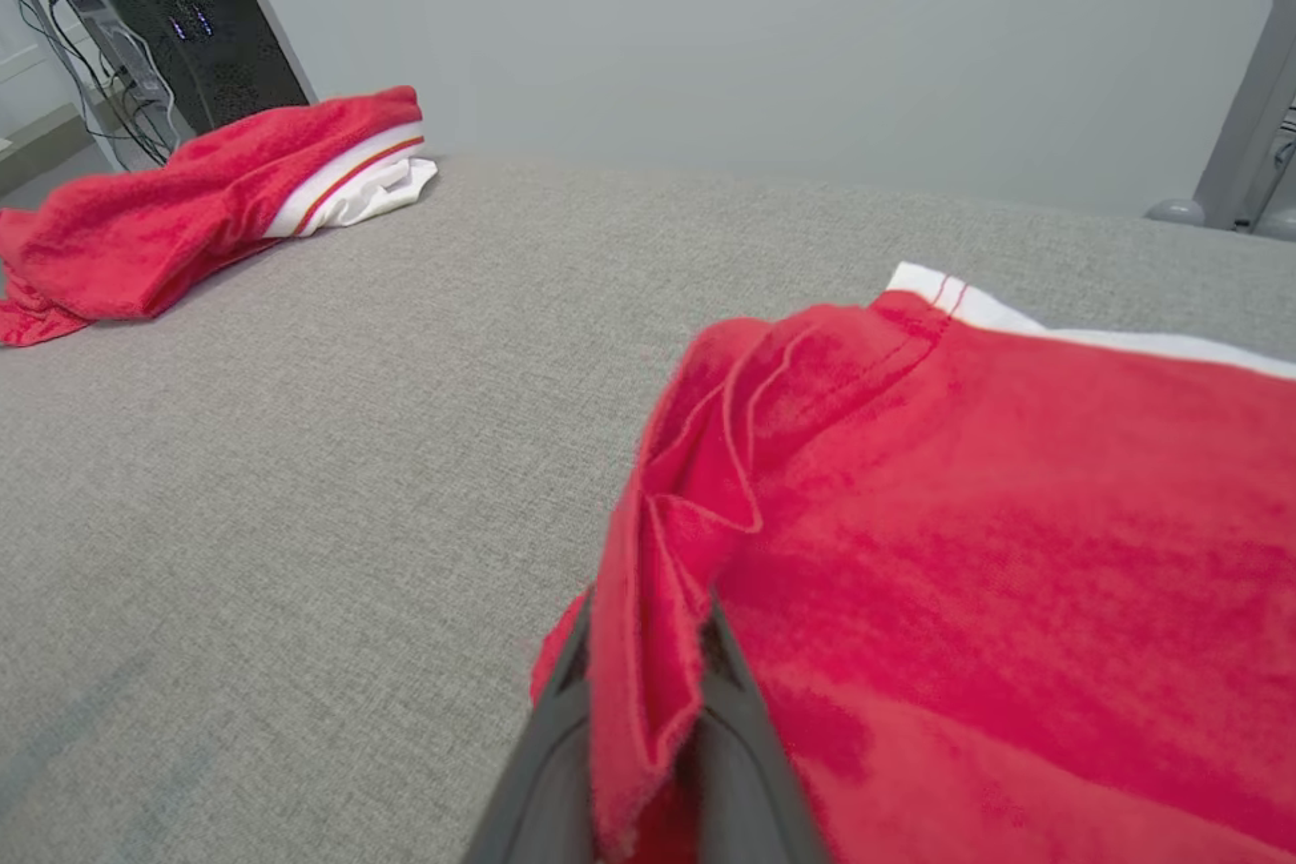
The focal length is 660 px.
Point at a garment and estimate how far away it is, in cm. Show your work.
Position in the image: (305, 168)
Endpoints: (5, 289), (422, 135)
Size in the image = √((422 - 5)² + (289 - 135)²) = 445 px
Physical size ≈ 24.6 cm
Distance from the camera = focal length × physical size / size in the image = 660 × 24.6 / 445 = 36.5 cm
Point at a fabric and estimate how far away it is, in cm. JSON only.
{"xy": [176, 607], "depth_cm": 19.6}
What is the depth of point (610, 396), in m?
0.24
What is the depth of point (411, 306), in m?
0.29
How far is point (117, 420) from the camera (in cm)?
26.4
